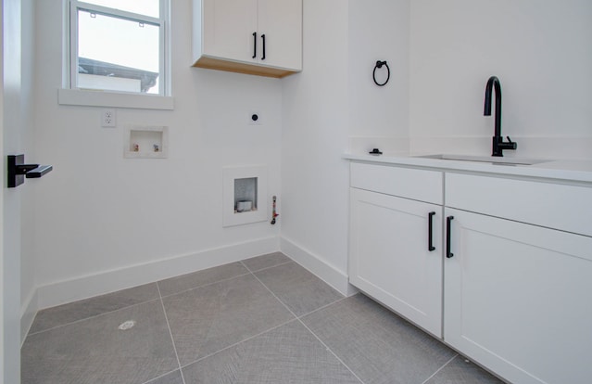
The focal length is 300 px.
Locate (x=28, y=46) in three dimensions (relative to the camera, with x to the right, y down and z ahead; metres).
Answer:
(-1.37, -0.74, 1.56)

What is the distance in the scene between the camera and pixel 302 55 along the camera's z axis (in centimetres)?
225

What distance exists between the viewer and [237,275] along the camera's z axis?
7.37 ft

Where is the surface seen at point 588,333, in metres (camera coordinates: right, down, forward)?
(0.92, 0.45, 0.96)

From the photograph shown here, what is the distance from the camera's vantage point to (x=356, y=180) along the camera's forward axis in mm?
1840

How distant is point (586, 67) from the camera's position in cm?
138

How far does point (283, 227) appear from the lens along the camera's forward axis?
8.78ft

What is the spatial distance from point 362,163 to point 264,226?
1.17 metres

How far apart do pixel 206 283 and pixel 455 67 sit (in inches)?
84.8

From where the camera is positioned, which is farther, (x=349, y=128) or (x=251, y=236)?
(x=251, y=236)

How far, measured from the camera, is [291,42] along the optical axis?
7.19 ft

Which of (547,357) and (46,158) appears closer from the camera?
(547,357)

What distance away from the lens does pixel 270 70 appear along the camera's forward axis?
2279mm

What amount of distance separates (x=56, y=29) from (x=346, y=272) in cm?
223

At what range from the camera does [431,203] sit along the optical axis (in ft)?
4.65

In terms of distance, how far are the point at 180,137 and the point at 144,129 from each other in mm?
231

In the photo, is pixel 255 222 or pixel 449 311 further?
pixel 255 222

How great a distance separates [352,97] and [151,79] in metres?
1.39

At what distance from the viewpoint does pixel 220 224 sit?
2405 mm

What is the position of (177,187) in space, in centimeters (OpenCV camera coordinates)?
(-85, -3, 220)

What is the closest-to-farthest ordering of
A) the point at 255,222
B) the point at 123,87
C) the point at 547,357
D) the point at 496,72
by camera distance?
1. the point at 547,357
2. the point at 496,72
3. the point at 123,87
4. the point at 255,222

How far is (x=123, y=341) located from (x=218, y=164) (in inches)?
51.0

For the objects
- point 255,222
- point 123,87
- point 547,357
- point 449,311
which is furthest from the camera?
point 255,222
